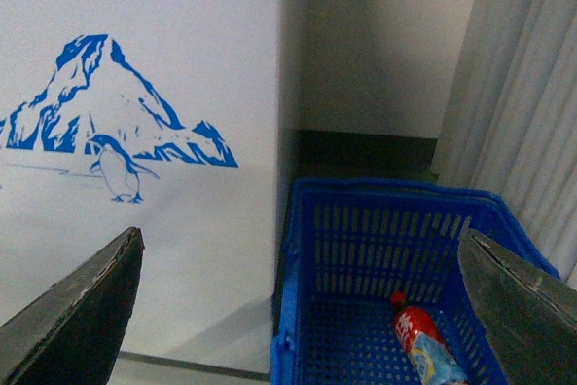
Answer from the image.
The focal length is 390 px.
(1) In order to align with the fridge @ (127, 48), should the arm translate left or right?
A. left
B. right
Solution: A.
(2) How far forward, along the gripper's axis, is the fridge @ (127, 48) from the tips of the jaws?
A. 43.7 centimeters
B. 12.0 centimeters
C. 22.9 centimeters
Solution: C.
